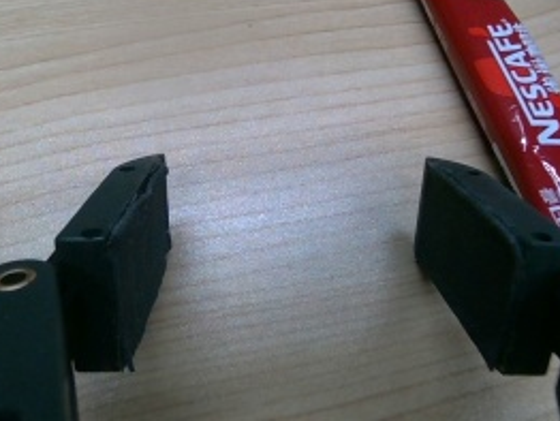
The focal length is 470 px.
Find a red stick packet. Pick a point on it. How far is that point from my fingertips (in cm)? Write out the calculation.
Where the fingertips would meet: at (289, 195), depth ≈ 11.4 cm
Red stick packet: at (509, 84), depth ≈ 11.7 cm
Ahead = object depth - fingertip depth = 11.7 - 11.4 = 0.3 cm
Right of the fingertips ≈ 5.6 cm
Down from the fingertips ≈ -2.8 cm
Total distance = √(ahead² + right² + down²) = √(0.3² + 5.6² + (-2.8)²) = 6.3 cm
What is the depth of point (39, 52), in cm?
13.8
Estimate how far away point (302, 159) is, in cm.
12.1
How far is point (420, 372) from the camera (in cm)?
9.6
